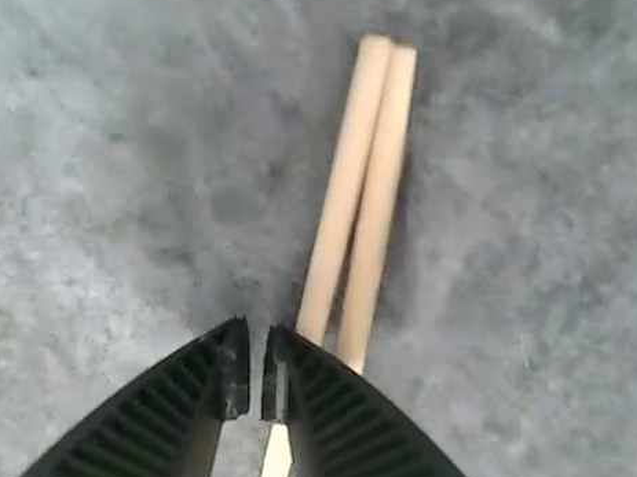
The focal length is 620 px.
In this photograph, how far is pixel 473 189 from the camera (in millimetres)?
116

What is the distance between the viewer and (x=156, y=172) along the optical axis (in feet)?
0.385

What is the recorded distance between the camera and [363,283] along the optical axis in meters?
0.122

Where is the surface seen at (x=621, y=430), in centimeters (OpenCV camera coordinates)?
(6.3, 4.0, 13.5)

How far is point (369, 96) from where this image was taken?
109 mm

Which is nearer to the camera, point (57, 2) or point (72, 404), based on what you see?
point (57, 2)

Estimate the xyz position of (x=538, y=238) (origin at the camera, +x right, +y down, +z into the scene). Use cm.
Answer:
(4.1, 0.0, 11.9)

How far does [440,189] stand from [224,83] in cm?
4.4

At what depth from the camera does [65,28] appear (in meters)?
0.108

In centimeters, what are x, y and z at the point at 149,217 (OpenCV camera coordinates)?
(-3.3, -0.4, 12.1)

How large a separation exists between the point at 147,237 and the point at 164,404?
0.037 meters

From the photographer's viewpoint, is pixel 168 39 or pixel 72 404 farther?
pixel 72 404

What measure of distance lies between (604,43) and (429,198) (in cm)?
3.7

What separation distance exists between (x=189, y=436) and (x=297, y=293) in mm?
39

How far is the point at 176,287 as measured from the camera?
0.127m

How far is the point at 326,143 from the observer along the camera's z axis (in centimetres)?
11.4

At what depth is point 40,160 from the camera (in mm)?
117

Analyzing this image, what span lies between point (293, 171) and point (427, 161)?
0.024m

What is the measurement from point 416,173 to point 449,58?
0.068ft

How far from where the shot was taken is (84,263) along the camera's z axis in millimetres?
126
